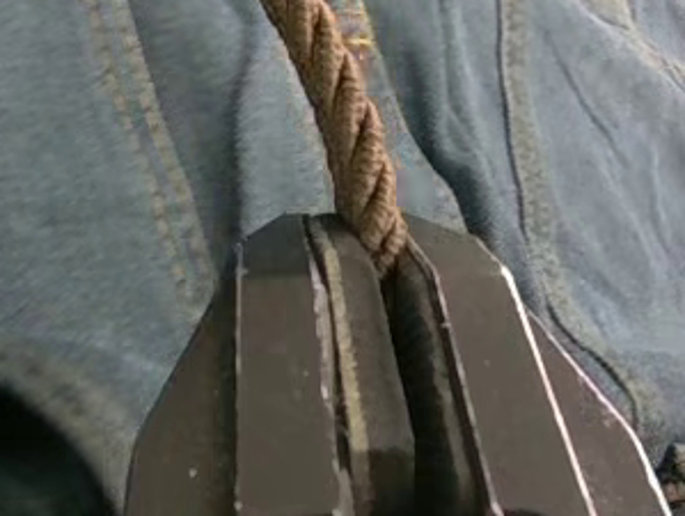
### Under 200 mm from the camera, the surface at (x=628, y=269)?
Nope

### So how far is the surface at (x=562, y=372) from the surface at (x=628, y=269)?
~246 mm

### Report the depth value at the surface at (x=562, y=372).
~69 mm

